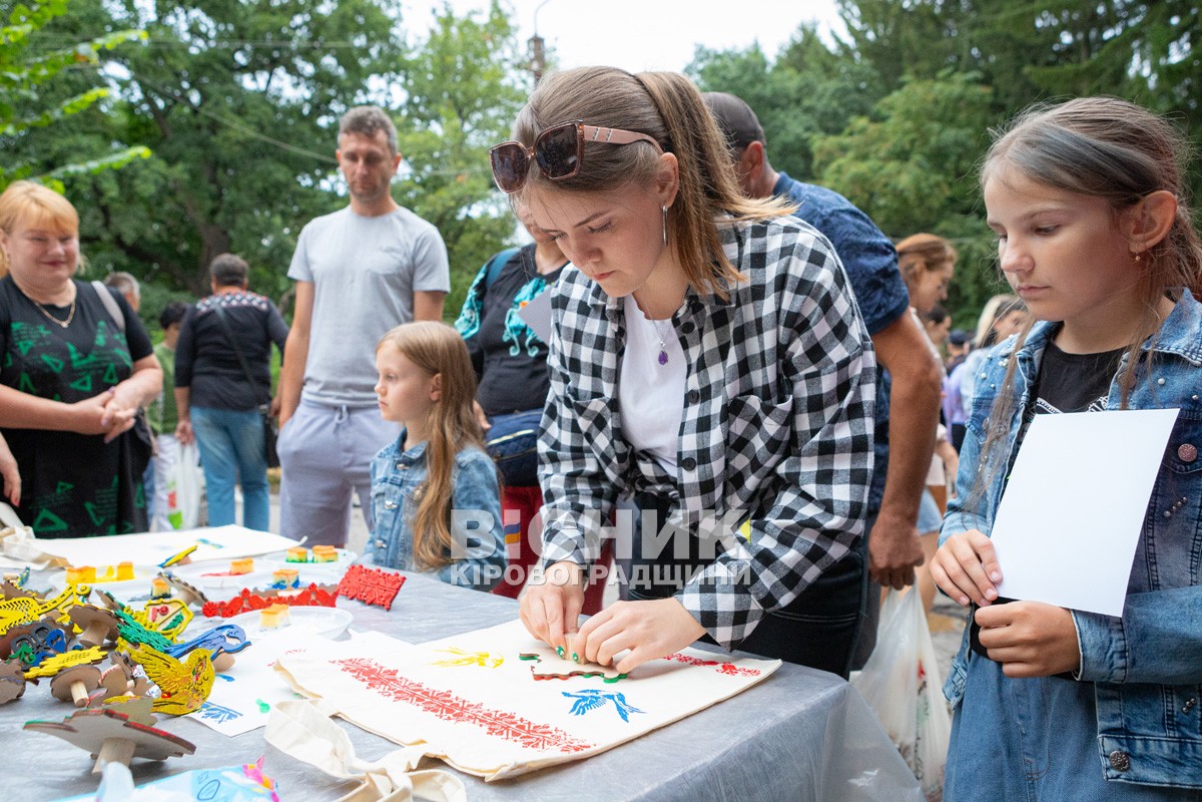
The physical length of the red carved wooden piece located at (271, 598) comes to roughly 145 mm.
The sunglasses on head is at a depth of 1183 mm.
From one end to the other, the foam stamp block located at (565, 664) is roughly 96 mm.
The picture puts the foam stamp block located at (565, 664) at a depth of 1157 mm.
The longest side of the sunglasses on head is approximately 145 mm.
